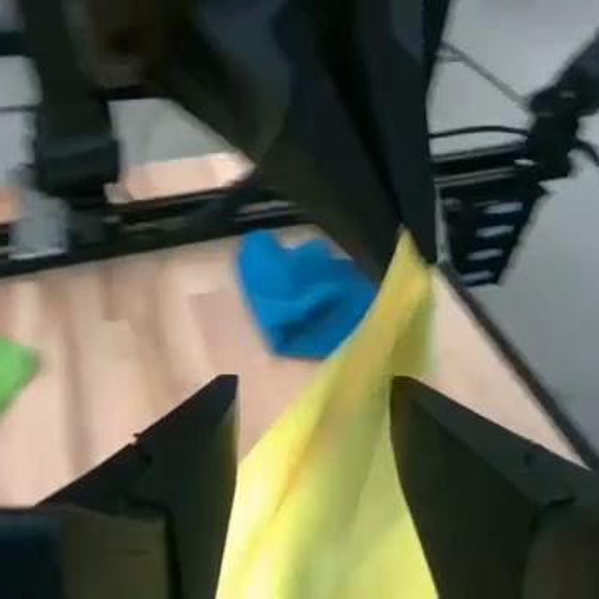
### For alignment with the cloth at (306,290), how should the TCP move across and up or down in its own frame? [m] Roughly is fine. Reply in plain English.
Shift 0.03m right and 0.12m down.

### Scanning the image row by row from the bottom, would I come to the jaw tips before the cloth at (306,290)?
Yes.

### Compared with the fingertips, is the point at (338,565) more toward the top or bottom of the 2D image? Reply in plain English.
The point at (338,565) is closer to the bottom edge than the fingertips.

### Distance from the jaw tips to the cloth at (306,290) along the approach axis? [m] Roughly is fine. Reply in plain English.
Approximately 0.42m.

